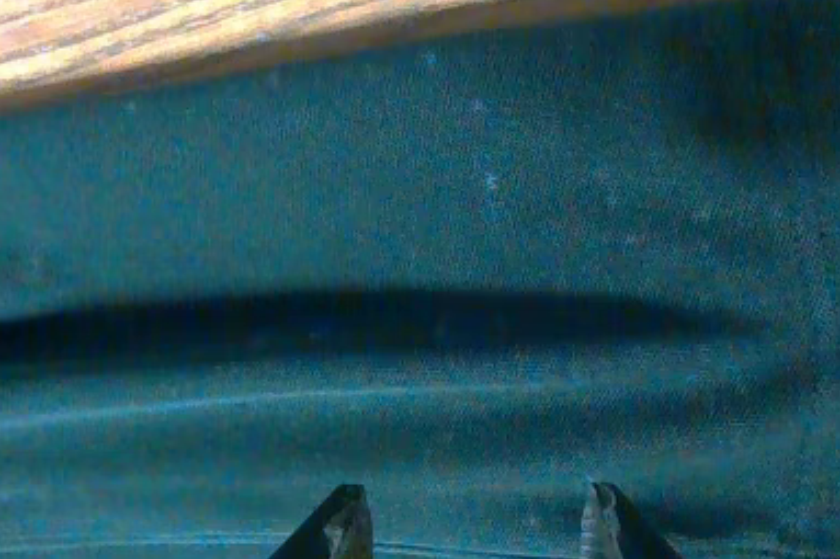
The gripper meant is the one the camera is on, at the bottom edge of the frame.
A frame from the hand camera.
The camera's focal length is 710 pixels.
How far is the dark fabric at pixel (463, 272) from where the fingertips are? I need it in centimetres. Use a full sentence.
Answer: Right now, the dark fabric at pixel (463, 272) is 7.9 centimetres from the gripper tips.
